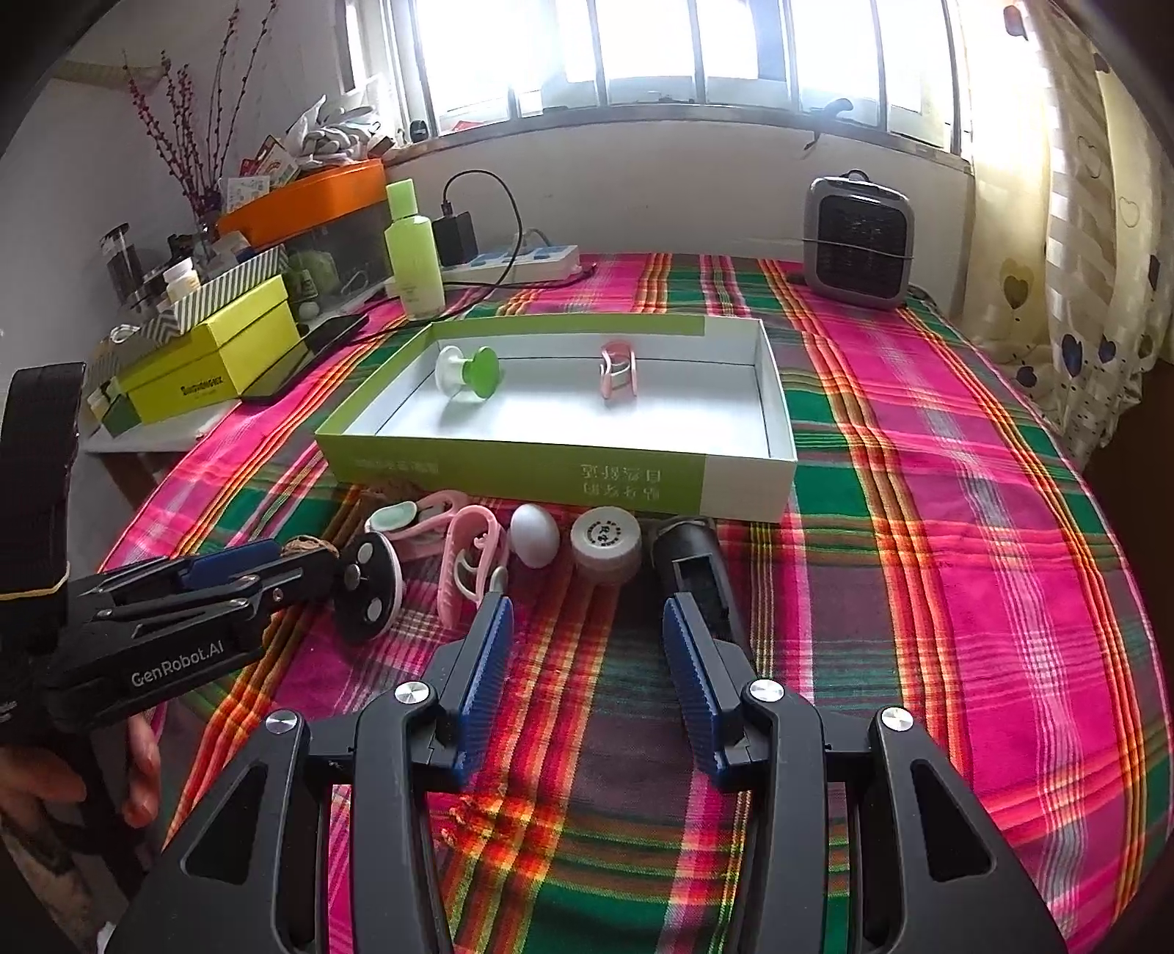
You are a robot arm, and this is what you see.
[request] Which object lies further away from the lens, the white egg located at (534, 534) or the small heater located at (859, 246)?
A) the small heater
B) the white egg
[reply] A) the small heater
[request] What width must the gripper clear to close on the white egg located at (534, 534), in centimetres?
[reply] 2.1 cm
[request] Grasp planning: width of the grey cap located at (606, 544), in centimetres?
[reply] 2.7 cm
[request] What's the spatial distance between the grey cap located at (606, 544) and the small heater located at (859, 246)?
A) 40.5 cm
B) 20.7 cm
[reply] A) 40.5 cm
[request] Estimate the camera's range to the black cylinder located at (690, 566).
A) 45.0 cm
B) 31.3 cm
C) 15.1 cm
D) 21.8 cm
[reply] C) 15.1 cm
